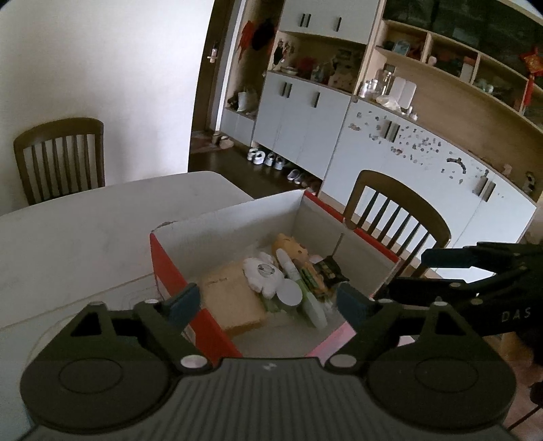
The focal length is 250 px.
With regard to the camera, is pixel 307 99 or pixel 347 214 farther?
pixel 307 99

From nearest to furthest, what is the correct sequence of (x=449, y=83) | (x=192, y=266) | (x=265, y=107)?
1. (x=192, y=266)
2. (x=449, y=83)
3. (x=265, y=107)

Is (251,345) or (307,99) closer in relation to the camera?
(251,345)

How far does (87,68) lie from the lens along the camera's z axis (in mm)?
706

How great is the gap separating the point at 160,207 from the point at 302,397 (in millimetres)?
507

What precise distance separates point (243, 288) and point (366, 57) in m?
2.018

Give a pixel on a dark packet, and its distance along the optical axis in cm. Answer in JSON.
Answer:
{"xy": [329, 270], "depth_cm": 37.0}

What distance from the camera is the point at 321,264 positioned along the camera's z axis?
1.244ft

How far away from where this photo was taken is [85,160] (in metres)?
0.893

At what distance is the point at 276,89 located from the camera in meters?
2.242

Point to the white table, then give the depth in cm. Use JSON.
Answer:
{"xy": [85, 237], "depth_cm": 37.0}

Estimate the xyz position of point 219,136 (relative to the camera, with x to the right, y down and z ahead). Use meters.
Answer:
(-0.589, -1.062, 2.831)

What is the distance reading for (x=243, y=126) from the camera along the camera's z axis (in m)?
2.721

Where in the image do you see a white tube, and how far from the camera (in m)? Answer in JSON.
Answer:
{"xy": [312, 307], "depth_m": 0.316}

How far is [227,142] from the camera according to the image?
2.787m

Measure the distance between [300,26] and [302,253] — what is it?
7.708 ft

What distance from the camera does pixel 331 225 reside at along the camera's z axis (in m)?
0.421

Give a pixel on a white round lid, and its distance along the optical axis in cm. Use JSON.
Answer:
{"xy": [290, 293], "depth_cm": 32.2}

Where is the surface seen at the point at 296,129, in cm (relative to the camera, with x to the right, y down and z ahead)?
(25.1, -89.4, 223.3)

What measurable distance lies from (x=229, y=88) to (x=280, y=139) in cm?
107.7

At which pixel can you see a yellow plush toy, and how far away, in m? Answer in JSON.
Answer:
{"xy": [292, 249], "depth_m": 0.397}

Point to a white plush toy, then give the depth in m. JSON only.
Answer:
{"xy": [263, 276], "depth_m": 0.297}

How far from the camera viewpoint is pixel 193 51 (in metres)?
1.002
